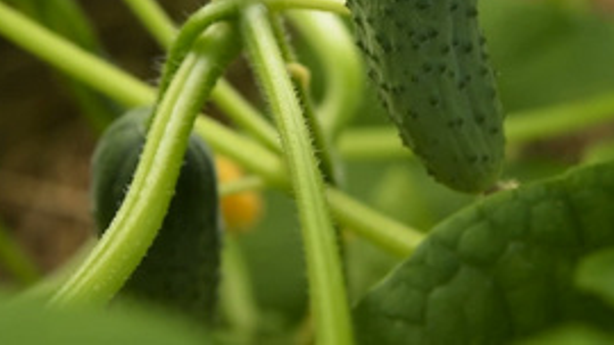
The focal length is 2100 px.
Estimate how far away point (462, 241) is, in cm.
43.4
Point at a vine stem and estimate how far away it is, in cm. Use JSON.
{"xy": [114, 78], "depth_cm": 55.6}
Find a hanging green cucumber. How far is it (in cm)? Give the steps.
Position in the image: (180, 225)
Edge pixels: (123, 114), (208, 323)
Apparent span = √((208 − 123)² + (323 − 114)²) = 226 px
True span ≈ 5.2 cm
Distance from the camera = focal length × true span ÷ apparent span = 2100 × 5.2 ÷ 226 = 48.3 cm
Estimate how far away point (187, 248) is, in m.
0.48
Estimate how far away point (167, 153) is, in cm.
43.9
